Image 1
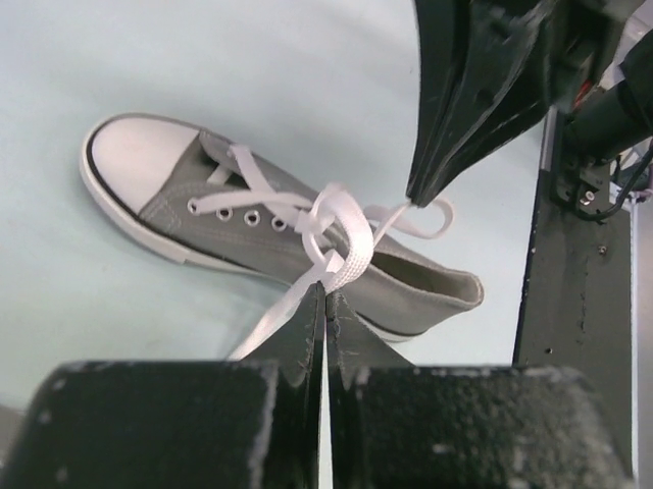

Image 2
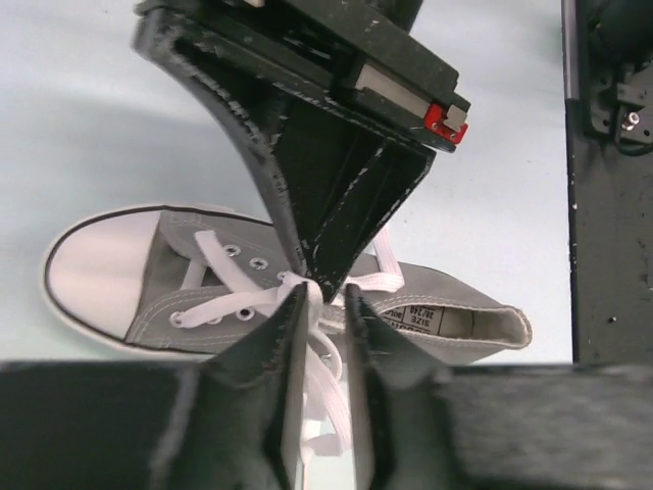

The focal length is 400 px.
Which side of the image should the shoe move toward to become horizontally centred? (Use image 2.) right
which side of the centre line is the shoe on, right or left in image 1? left
